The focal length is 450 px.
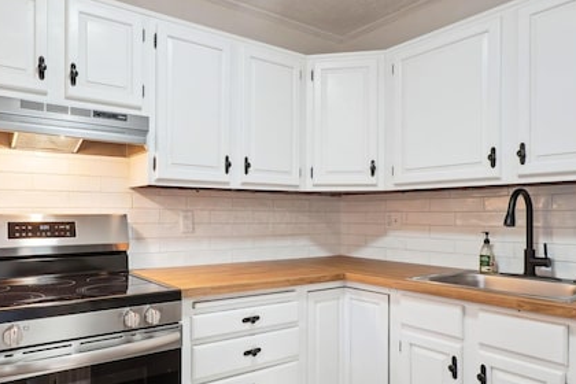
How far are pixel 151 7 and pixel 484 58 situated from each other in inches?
67.2

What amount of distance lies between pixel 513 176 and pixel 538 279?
19.7 inches

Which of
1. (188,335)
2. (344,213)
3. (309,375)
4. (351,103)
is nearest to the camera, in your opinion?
(188,335)

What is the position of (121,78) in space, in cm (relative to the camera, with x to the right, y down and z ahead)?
(-74, -50, 196)

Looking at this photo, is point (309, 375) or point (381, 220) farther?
point (381, 220)

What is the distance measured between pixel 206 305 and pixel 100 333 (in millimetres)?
460

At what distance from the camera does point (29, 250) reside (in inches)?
74.0

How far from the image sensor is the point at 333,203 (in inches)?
127

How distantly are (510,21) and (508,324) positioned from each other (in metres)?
1.28

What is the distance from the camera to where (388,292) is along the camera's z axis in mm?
2163

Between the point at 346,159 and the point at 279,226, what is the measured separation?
0.65m

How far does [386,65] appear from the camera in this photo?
102 inches

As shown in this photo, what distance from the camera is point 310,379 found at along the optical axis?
7.18 ft

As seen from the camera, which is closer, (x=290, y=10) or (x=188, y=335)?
(x=188, y=335)

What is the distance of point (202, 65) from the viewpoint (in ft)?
7.33

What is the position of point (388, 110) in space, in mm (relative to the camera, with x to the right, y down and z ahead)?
(542, -442, 2575)

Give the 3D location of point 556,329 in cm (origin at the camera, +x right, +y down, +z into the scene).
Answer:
(92, 48, 163)

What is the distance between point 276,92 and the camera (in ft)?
8.30

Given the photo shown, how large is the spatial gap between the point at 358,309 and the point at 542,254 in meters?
0.89

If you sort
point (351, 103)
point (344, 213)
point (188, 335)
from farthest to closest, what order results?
point (344, 213) > point (351, 103) > point (188, 335)

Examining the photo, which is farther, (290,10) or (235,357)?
(290,10)

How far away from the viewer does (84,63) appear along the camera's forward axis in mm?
1861

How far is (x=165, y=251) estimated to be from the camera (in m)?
2.41
